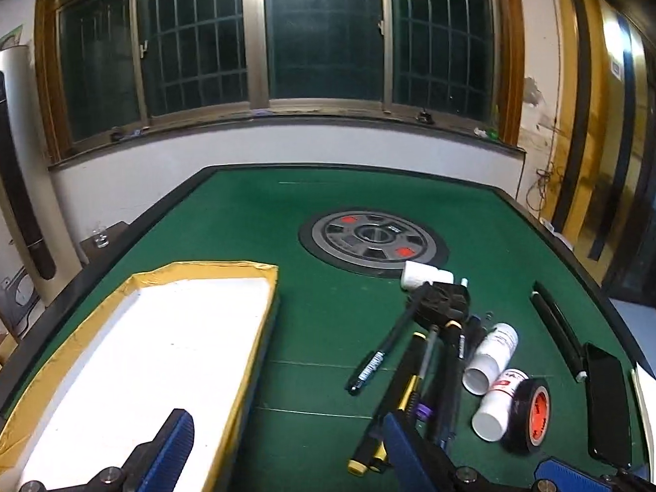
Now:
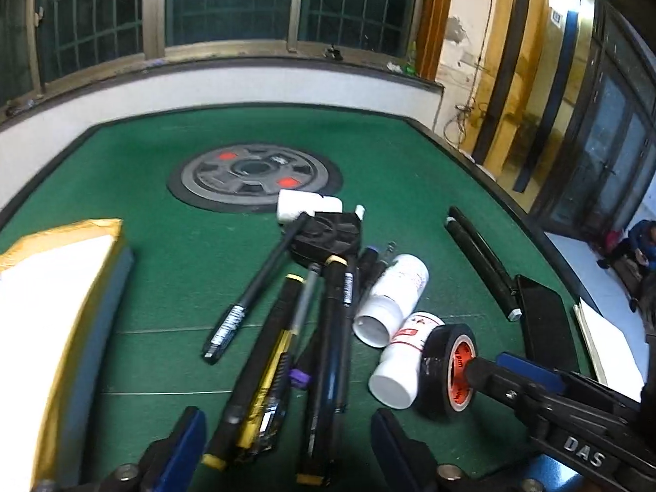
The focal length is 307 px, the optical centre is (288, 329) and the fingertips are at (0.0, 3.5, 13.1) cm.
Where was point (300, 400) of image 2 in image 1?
[422, 428]
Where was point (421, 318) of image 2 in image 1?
[512, 373]
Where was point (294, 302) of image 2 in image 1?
[421, 354]
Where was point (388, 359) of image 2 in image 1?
[488, 402]
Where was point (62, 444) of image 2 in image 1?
[237, 438]
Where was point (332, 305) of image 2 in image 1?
[451, 359]
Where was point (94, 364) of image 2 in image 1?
[255, 383]
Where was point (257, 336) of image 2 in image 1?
[392, 378]
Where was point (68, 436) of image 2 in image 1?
[239, 434]
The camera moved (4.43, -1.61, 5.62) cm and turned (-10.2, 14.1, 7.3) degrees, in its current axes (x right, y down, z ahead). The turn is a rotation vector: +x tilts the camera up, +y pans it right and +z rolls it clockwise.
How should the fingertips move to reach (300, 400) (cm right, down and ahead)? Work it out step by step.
Match in image 1: (422, 428)
Lens distortion: too large to triangulate
Depth ~ 18.0 cm
Right of the camera = (x - centre x) * depth / focal length = (300 - 288) * 18.0 / 307 = 0.7 cm
Down from the camera = (y - centre y) * depth / focal length = (400 - 329) * 18.0 / 307 = 4.2 cm
Offset = (right, down, depth) - fingertips = (0.7, 4.2, 18.0) - (0.0, 3.5, 13.1) = (0.7, 0.7, 4.9) cm
Between the fingers? no
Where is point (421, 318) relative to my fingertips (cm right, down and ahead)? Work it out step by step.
Match in image 1: (512, 373)
Lens distortion: too large to triangulate
Depth ~ 18.0 cm
Right of the camera ~ 8.4 cm
Down from the camera ~ -0.7 cm
Offset = (right, down, depth) - fingertips = (8.4, -0.7, 18.0) - (0.0, 3.5, 13.1) = (8.4, -4.2, 4.9) cm
Between the fingers? no
